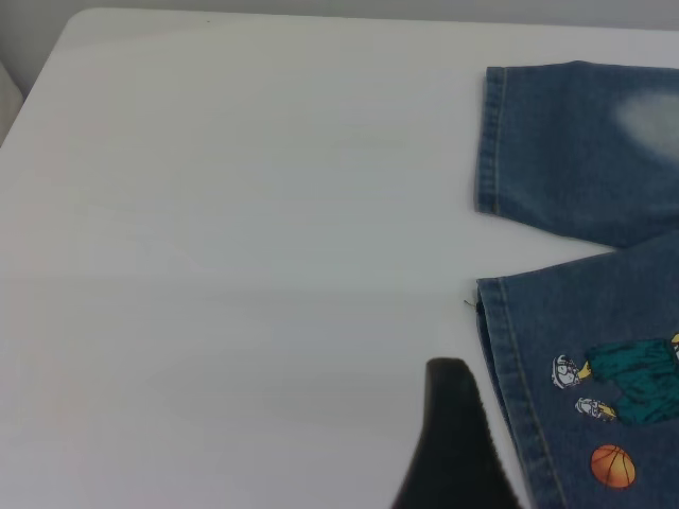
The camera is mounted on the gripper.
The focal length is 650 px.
closer to viewer the surface at 307,323 vs the surface at 46,175 - the surface at 307,323
the surface at 608,265 distance from lens - 50 cm
the surface at 541,115 ↔ the surface at 307,323 distance - 31 cm
more distant of the surface at 199,467 / the surface at 541,115 - the surface at 541,115
the surface at 34,273–the surface at 45,351 distance - 7 cm
